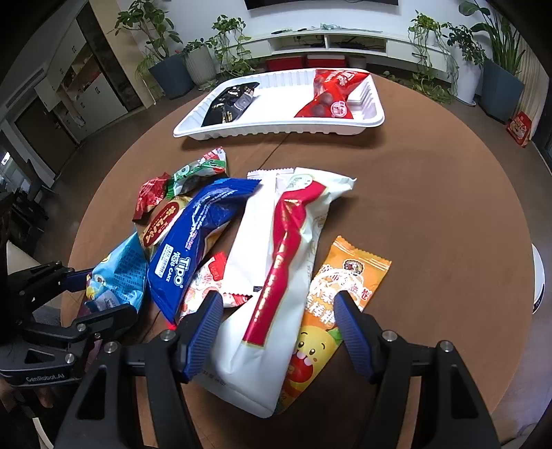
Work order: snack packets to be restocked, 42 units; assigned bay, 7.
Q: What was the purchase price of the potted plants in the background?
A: The price of the plants cannot be determined from the photo.
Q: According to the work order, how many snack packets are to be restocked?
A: The work order states that 42 units are to be restocked.
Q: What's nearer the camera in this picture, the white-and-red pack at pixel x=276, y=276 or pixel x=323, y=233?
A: white-and-red pack at pixel x=276, y=276
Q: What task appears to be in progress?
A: The gripper appears to be sorting wrapped packets between a pile and a container.
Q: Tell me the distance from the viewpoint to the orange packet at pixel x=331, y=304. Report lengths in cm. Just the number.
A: 12.2
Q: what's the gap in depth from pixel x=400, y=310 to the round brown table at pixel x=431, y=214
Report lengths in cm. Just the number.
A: 2.5
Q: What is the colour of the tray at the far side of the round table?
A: White
